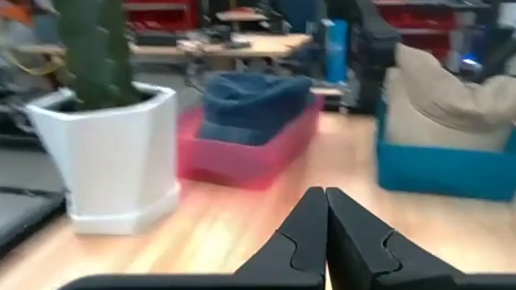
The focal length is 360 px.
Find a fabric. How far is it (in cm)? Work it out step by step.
Pixel: (254, 102)
Edge pixels: (204, 105), (299, 113)
Size in the image = √((299 - 204)² + (113 - 105)²) = 95 px
True size ≈ 14.5 cm
Distance from the camera = focal length × true size / size in the image = 360 × 14.5 / 95 = 54.9 cm
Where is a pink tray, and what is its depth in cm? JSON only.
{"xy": [229, 164], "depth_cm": 47.0}
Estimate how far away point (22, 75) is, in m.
2.727
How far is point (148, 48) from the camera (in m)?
2.212
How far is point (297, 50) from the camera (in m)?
2.156
